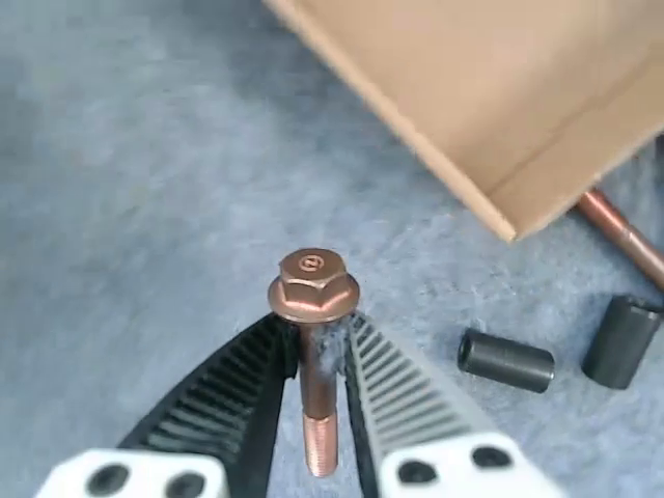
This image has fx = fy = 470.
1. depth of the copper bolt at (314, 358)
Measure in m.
0.119 m
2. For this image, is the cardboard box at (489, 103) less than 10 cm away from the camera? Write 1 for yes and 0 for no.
0
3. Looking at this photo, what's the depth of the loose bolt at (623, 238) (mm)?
173 mm
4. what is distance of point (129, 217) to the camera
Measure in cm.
21.1 cm
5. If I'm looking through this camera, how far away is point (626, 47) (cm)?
15.7 cm
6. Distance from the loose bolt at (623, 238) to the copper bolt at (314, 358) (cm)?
12.7 cm
